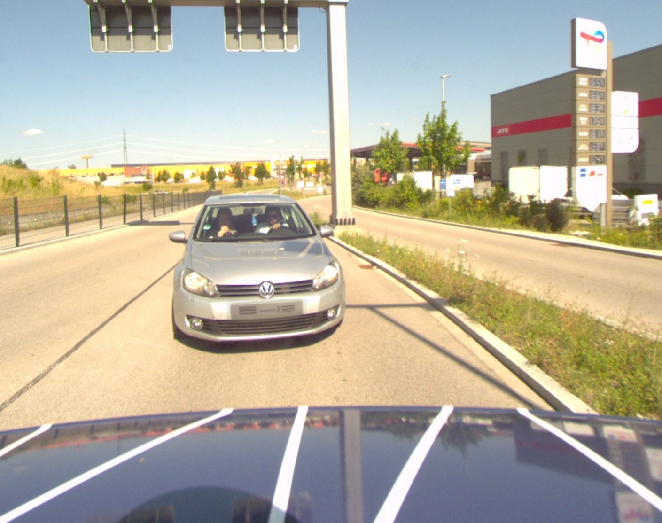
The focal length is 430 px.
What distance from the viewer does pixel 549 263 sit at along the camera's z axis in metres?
9.25

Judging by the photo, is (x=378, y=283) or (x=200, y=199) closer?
(x=378, y=283)

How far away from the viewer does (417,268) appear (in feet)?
23.7

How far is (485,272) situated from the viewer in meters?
8.54

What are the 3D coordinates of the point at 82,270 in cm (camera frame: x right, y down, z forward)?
(-529, 18, 889)

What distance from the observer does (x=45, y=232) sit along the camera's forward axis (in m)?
18.3

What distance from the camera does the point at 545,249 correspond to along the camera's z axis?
36.3 ft

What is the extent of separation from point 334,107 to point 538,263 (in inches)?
272

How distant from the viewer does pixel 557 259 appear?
9794 millimetres

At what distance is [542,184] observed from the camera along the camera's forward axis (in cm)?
2104

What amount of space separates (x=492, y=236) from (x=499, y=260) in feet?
13.6

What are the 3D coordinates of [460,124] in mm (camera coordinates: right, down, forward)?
(6079, -6523, 19986)

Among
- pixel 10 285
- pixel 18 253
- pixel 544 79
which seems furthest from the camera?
pixel 544 79

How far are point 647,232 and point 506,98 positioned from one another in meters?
30.8

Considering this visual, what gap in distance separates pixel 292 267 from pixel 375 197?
2395 centimetres

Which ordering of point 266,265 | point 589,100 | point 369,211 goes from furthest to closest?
point 369,211 → point 589,100 → point 266,265

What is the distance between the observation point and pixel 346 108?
40.6 feet

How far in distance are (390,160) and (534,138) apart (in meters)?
15.7

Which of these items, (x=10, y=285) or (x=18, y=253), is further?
(x=18, y=253)

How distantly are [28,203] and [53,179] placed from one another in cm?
1124

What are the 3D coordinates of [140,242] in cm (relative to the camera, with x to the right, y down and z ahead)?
(-616, -63, 1344)

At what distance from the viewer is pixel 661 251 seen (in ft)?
35.4

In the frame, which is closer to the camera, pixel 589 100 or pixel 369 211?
pixel 589 100
